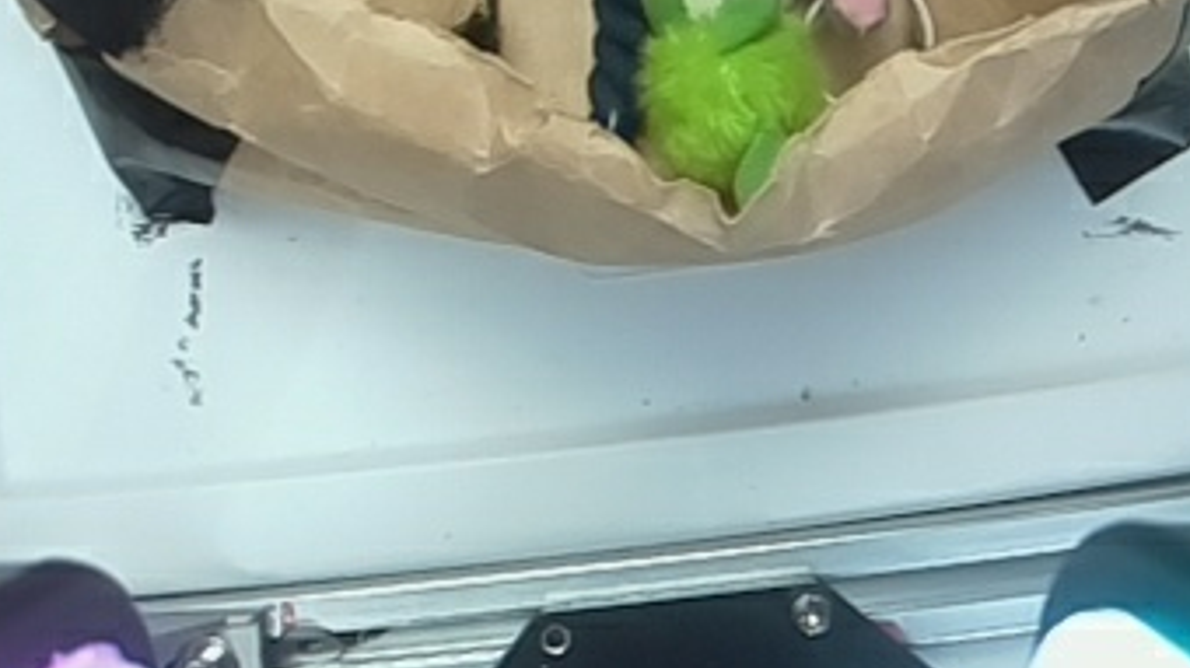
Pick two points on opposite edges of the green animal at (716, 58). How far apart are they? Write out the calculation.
True size ≈ 3.7 cm
Edge pixels: (641, 61), (816, 56)
Size in pixels = √((816 - 641)² + (61 - 56)²) = 175 px
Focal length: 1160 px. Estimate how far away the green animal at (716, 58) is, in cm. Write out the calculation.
Distance from the camera = focal length × true size / size in pixels = 1160 × 3.7 / 175 = 24.5 cm
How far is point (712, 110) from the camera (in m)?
0.238
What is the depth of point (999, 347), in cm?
27.8
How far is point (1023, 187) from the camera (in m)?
0.281
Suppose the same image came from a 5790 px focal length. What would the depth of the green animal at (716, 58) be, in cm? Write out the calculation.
Distance from the camera = focal length × true size / size in pixels = 5790 × 3.7 / 175 = 122.4 cm
